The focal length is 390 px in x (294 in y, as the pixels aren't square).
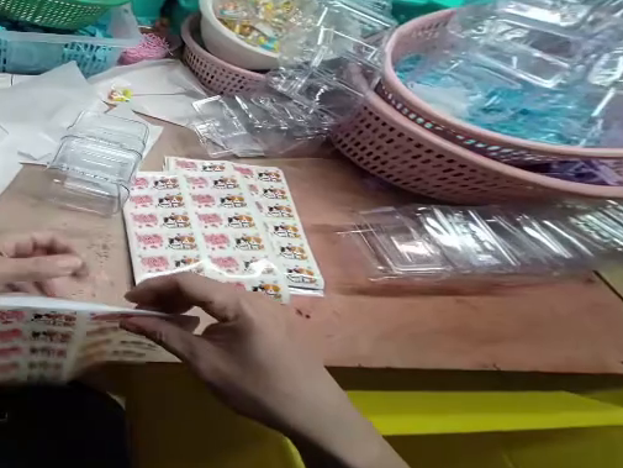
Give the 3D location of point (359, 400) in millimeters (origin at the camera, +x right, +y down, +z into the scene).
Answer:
(26, 178, 465)

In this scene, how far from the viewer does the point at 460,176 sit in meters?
0.634

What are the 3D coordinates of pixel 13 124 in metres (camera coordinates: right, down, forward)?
(-0.318, -0.164, 0.404)

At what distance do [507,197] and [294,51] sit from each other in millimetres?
324

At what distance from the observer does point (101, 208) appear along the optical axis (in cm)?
43.6

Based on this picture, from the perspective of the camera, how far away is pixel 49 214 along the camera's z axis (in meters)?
0.394

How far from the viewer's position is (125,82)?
529 mm

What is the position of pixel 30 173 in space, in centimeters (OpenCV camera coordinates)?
(-27.5, -7.1, 39.2)

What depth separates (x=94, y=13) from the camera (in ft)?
1.352

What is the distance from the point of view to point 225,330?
26.4 centimetres

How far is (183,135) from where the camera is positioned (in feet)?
1.841

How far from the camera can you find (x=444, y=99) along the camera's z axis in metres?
0.627

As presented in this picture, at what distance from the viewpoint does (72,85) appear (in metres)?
0.451
